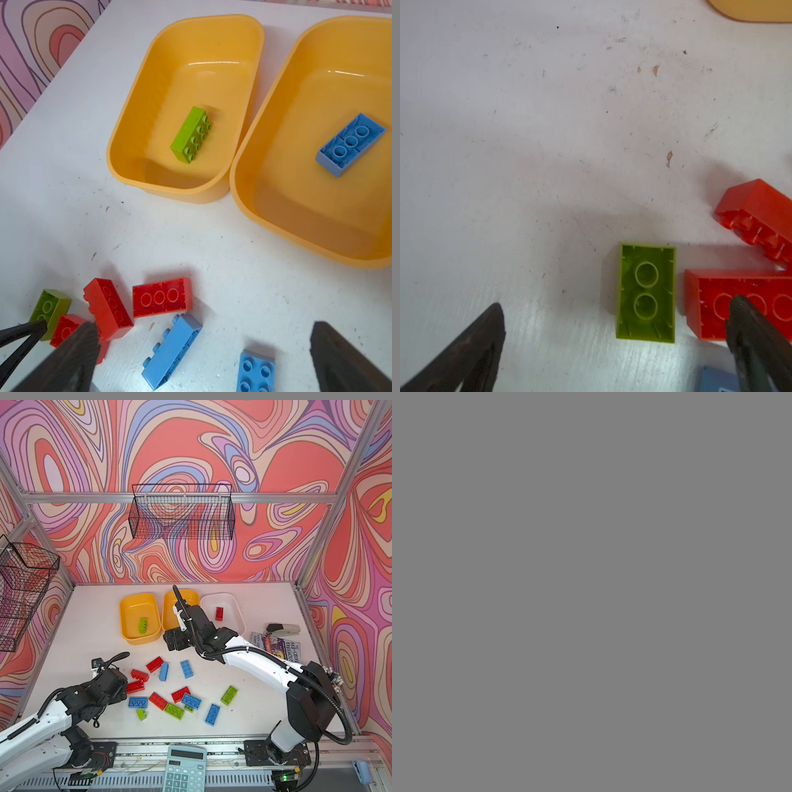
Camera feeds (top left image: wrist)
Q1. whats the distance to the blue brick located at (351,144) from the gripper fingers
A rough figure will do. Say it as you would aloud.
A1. twenty-six centimetres

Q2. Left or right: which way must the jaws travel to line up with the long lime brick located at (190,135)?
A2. left

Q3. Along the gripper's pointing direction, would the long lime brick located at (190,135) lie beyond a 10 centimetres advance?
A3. yes

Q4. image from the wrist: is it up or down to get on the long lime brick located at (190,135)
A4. up

